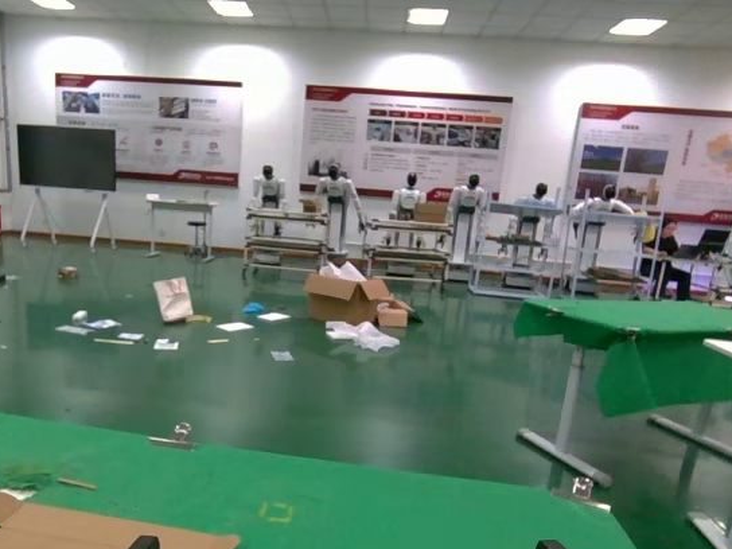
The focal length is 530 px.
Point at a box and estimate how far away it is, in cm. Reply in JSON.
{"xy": [335, 299], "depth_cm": 456.1}
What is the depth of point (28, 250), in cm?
666.9
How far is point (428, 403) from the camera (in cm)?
309.7
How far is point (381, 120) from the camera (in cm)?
656.9
